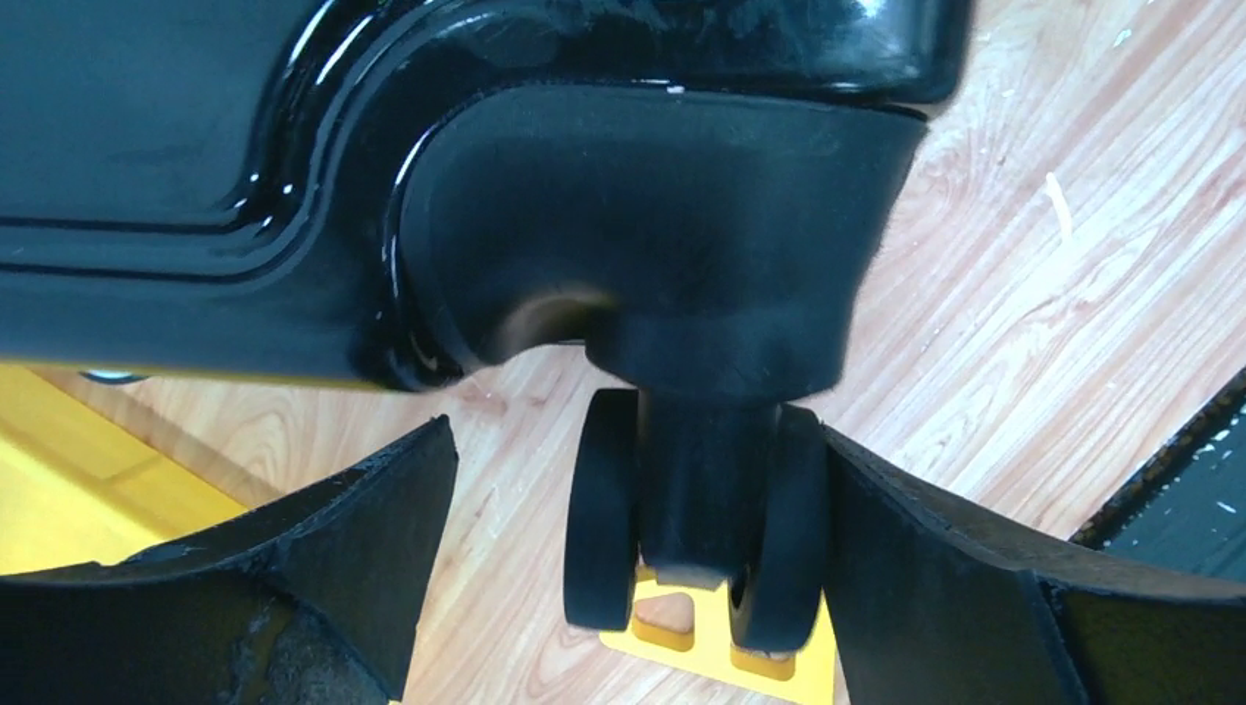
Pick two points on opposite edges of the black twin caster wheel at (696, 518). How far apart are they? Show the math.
Physical span ≈ 4.7 cm
Opposite edges: (571, 504), (829, 534)
Apparent span = √((829 - 571)² + (534 - 504)²) = 260 px
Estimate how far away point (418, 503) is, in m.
0.12
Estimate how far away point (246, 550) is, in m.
0.07
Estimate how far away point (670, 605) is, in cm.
34.3
